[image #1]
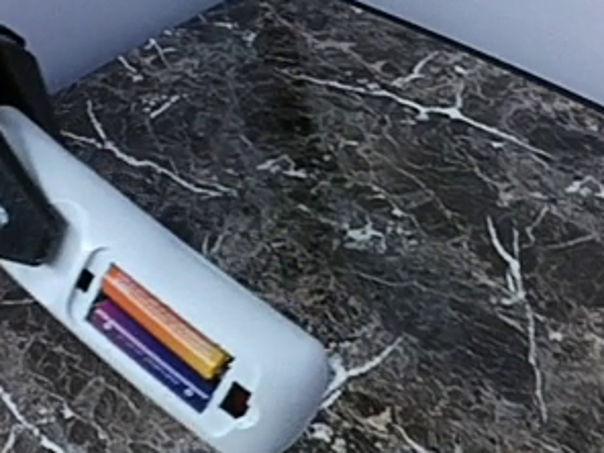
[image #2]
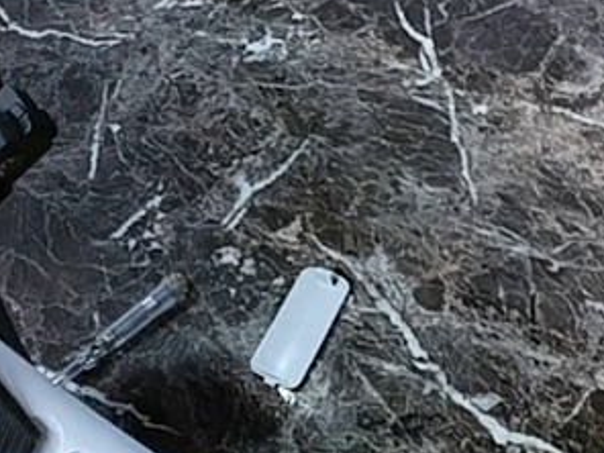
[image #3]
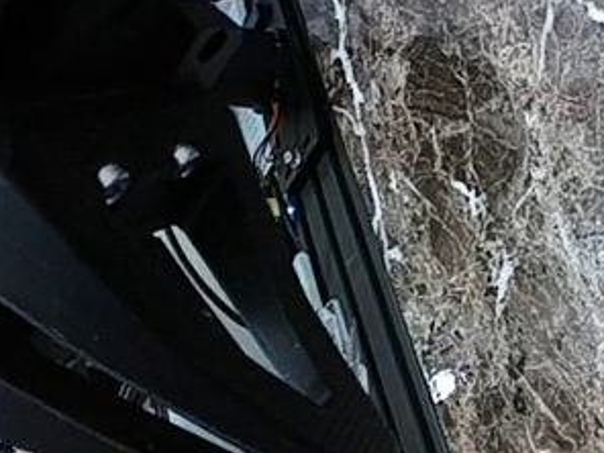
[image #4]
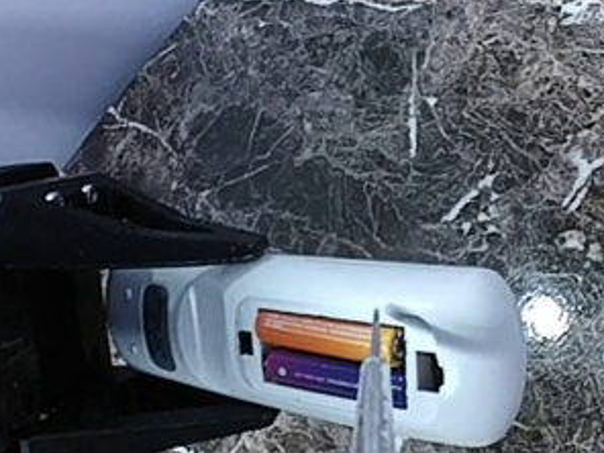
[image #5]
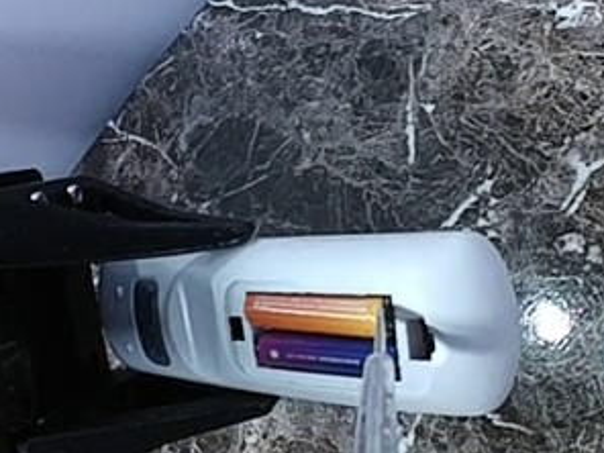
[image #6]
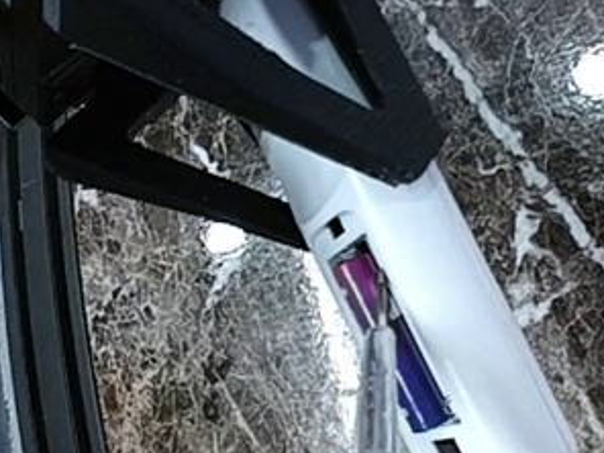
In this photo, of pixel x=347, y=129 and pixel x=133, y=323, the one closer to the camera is pixel x=347, y=129.
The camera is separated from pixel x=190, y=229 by 0.303 m.
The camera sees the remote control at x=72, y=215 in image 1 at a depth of 0.200 m.
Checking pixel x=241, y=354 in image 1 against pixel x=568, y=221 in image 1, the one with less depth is pixel x=241, y=354 in image 1.
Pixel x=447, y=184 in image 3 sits 0.353 m from the camera.
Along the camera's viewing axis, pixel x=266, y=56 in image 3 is 0.514 m out.
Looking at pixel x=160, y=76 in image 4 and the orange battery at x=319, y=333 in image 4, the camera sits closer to the orange battery at x=319, y=333 in image 4.
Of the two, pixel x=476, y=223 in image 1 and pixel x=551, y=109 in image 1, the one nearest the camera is pixel x=476, y=223 in image 1.
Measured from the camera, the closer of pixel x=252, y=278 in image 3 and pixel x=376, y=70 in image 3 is pixel x=252, y=278 in image 3.
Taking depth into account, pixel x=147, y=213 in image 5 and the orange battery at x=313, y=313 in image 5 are 0.073 m apart.
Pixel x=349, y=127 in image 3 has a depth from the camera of 0.449 m.
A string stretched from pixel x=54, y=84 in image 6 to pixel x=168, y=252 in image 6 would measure 0.159 m.
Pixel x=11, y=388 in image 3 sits 0.101 m from the camera.
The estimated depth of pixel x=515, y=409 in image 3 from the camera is 0.301 m.
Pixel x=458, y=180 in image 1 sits 0.538 m from the camera.
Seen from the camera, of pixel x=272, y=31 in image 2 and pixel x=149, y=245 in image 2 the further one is pixel x=272, y=31 in image 2.
